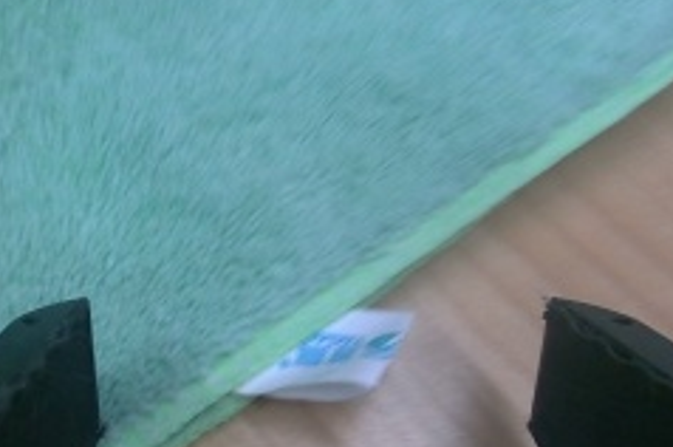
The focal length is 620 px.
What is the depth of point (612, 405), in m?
0.07
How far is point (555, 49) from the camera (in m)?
0.14
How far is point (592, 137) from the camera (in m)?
0.14
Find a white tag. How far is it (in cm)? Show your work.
Location: (332, 369)
Endpoints: (313, 334), (351, 397)
Size in the image = √((351 - 313)² + (397 - 334)²) = 74 px
True size ≈ 1.3 cm
Distance = focal length · true size / size in the image = 620 · 1.3 / 74 = 10.9 cm
